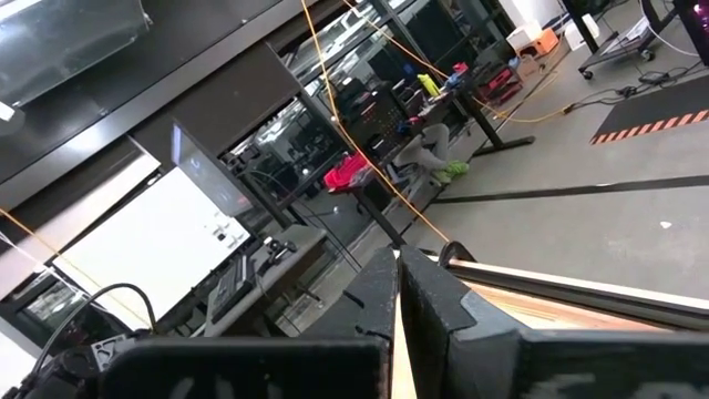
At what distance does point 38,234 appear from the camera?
9.448 feet

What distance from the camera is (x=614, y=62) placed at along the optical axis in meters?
3.40

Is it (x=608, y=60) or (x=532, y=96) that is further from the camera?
(x=532, y=96)

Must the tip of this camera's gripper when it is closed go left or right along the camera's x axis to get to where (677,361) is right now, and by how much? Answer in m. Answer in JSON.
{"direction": "right", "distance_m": 0.020}

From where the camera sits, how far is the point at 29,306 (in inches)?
112.66

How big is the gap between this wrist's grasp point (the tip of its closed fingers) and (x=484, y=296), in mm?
543

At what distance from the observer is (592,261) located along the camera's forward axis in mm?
1715

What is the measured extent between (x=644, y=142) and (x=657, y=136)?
0.07 meters

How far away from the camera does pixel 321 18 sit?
12.738 ft

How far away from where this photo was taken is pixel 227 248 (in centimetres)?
330.8

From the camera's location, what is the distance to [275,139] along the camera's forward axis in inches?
143.14

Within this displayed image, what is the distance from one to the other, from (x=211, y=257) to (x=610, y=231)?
3.02 meters

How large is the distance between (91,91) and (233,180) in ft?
9.45

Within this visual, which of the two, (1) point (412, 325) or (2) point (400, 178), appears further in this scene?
(2) point (400, 178)

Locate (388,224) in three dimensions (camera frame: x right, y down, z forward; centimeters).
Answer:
(23.6, 20.7, 308.6)

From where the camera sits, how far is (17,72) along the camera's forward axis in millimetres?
2581

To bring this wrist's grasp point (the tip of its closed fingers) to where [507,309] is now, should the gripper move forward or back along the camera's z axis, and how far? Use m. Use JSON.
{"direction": "forward", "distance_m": 0.429}

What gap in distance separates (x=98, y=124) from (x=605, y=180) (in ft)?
12.66

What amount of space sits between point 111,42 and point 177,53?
1.705 feet

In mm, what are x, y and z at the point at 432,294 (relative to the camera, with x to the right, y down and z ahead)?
(15, 19, 73)

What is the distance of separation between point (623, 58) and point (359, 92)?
8.548 feet

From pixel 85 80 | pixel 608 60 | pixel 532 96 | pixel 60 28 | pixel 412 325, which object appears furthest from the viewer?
pixel 532 96

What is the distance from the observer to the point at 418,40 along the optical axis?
4371 millimetres

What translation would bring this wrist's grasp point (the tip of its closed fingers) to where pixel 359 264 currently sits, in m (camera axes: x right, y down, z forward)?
(-0.022, 0.607, 3.407)

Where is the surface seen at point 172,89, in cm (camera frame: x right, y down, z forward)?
(-171.7, -101.1, 324.8)

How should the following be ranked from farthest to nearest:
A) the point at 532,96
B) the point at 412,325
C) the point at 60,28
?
the point at 532,96
the point at 60,28
the point at 412,325

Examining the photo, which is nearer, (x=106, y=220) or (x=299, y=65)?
(x=106, y=220)
